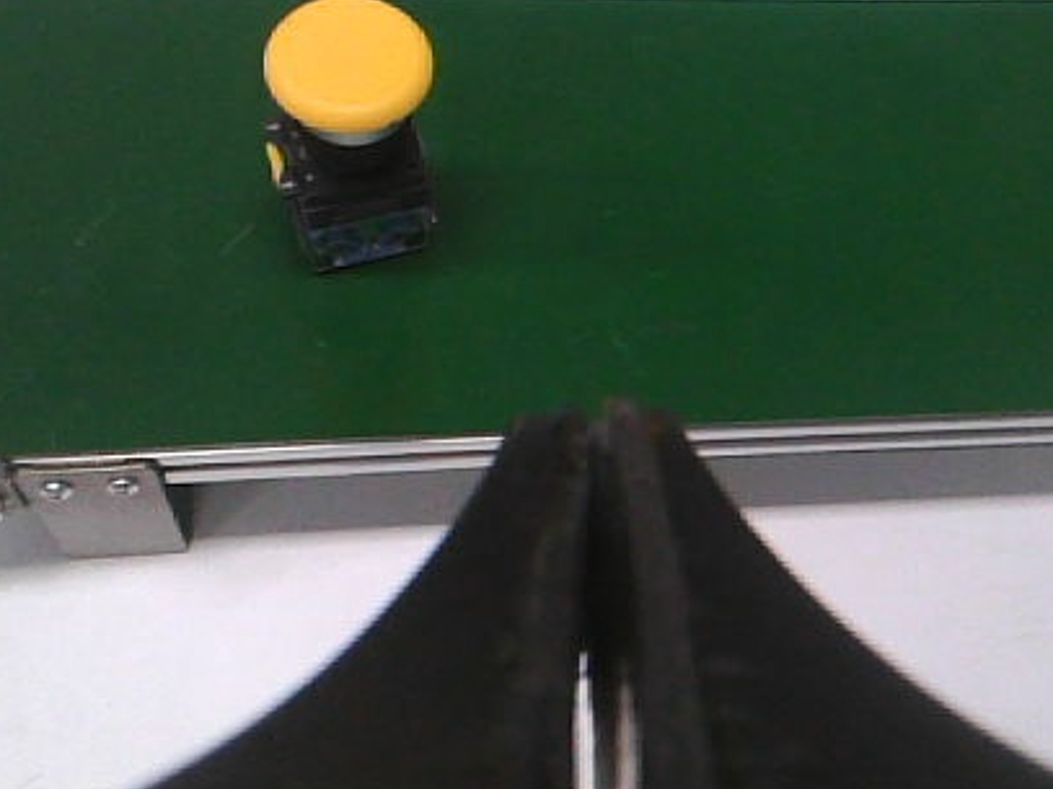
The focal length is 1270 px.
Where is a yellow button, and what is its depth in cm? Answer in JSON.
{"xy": [347, 58], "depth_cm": 28.6}
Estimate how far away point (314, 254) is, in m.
0.334
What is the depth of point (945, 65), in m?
0.410
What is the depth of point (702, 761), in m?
0.067
